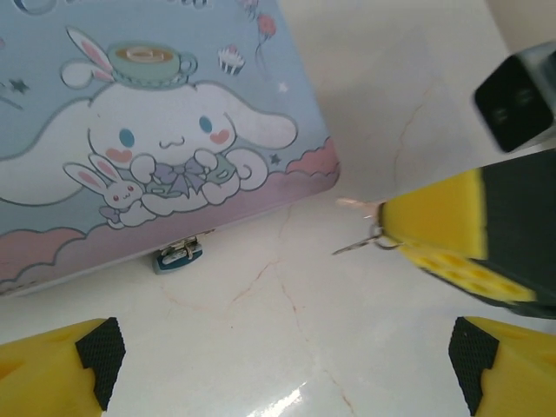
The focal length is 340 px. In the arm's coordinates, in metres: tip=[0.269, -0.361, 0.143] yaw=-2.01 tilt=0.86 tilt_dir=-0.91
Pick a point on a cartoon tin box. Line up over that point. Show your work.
Cartoon tin box: pixel (161, 122)
Going straight down, the gripper lands at: (184, 323)
Offset right in the image ≈ -0.033 m
Offset up in the image ≈ 0.085 m
Image right, in the arm's axes = (cos(yaw), sin(yaw)) = (cos(-2.01), sin(-2.01)) = (-0.425, -0.905)
Image up, in the arm's axes = (-sin(yaw), cos(yaw)) = (0.905, -0.425)
Move = offset right * image right + offset up * image up = -0.033 * (-0.425, -0.905) + 0.085 * (0.905, -0.425) = (0.091, -0.006) m
New position = tip + move = (0.269, -0.361) + (0.091, -0.006) = (0.360, -0.367) m
Length of the move = sqrt(0.091^2 + (-0.006)^2) = 0.091 m
Lined up already (within 0.02 m)? 0.091 >= 0.02, so no
